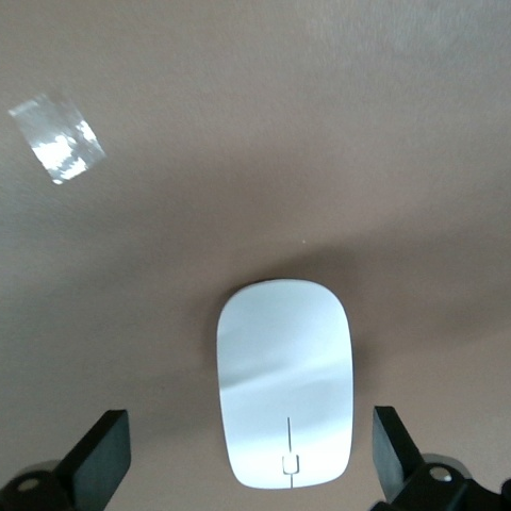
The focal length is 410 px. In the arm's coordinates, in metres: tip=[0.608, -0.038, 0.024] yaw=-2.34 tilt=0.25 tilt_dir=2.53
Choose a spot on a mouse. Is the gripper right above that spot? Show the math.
Mouse: at (283, 335)
Spot straight below the gripper: (253, 387)
Gap right in the image: about 0.014 m
Gap up in the image: about 0.023 m
Image right, in the arm's axes = (cos(yaw), sin(yaw)) = (cos(-2.34), sin(-2.34)) = (-0.696, -0.718)
Image up, in the arm's axes = (-sin(yaw), cos(yaw)) = (0.718, -0.696)
Move = gap right * image right + gap up * image up = 0.014 * (-0.696, -0.718) + 0.023 * (0.718, -0.696) = (0.007, -0.026) m
Goal = tip + move = (0.608, -0.038) + (0.007, -0.026) = (0.615, -0.064) m
Length of the move = sqrt(0.007^2 + (-0.026)^2) = 0.027 m
Lined up (within 0.02 m)? 0.027 >= 0.02, so no
